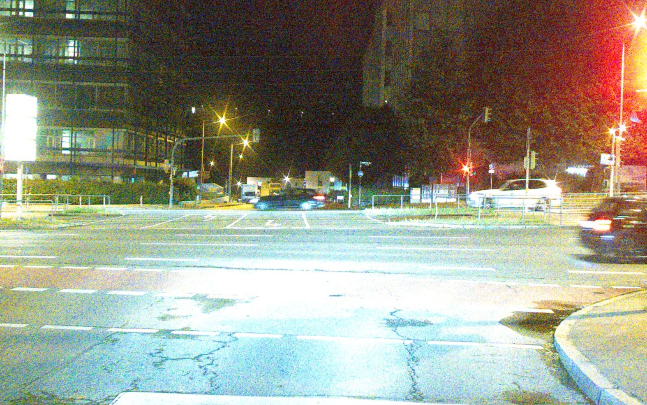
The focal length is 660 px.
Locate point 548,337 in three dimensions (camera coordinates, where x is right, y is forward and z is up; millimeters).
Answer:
(2479, 7275, -1417)

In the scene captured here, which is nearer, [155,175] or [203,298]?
[203,298]

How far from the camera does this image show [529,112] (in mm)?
51698

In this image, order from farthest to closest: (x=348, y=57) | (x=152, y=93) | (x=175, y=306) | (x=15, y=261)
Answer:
1. (x=152, y=93)
2. (x=348, y=57)
3. (x=15, y=261)
4. (x=175, y=306)

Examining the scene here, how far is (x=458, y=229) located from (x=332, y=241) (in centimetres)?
619

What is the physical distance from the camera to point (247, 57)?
27.7 metres

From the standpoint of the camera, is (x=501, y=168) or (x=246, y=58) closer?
(x=246, y=58)

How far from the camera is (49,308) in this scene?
828 centimetres

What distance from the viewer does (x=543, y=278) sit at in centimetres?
1217

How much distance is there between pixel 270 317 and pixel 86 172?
55.9 meters

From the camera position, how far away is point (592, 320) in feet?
26.1

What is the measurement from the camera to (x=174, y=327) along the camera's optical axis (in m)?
7.35

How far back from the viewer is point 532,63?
52.2 m

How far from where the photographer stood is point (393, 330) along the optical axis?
7.39 metres

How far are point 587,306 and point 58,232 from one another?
1822cm

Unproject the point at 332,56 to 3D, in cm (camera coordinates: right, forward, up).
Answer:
(38, 2735, 575)

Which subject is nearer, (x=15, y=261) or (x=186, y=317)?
(x=186, y=317)

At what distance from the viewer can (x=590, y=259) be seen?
1493 centimetres

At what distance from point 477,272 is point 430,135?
3892 cm

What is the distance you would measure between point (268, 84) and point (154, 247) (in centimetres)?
1261

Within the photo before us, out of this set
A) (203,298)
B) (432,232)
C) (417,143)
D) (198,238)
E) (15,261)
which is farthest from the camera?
(417,143)

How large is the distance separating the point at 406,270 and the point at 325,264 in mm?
1746

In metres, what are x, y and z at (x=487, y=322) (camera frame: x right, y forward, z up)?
(2.01, 8.09, -1.39)
